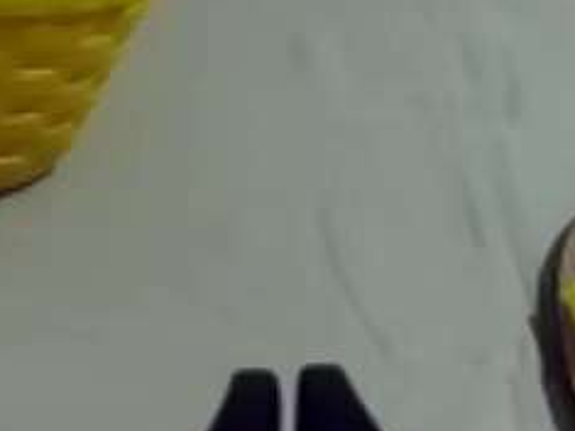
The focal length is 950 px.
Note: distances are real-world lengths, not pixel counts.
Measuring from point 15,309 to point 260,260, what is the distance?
0.339 feet

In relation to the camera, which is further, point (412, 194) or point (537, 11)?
point (537, 11)

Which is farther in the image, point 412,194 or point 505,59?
point 505,59

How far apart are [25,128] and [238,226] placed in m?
0.102

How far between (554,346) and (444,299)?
51 mm

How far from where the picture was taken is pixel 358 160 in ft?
1.495

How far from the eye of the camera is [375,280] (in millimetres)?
396

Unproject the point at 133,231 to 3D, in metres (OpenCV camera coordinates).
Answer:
(-0.064, 0.007, 0.389)

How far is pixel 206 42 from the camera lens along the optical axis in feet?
1.673

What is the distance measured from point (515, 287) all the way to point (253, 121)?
5.94 inches

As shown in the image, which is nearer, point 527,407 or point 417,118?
point 527,407

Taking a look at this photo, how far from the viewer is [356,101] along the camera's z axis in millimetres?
495

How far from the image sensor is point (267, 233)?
40.5cm

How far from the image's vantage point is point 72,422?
31.1 cm

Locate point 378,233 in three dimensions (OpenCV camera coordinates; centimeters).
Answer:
(4.0, 0.8, 41.9)

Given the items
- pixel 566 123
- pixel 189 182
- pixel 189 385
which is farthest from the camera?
pixel 566 123

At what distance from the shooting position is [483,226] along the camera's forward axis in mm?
438

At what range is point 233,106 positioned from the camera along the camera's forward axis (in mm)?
470

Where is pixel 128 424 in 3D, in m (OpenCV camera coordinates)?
(-0.054, 0.072, 0.316)

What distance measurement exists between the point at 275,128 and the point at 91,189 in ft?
0.340

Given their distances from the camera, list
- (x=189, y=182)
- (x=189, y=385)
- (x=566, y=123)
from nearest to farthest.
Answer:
(x=189, y=385)
(x=189, y=182)
(x=566, y=123)

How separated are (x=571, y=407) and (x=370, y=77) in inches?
8.97

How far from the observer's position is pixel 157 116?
450 millimetres
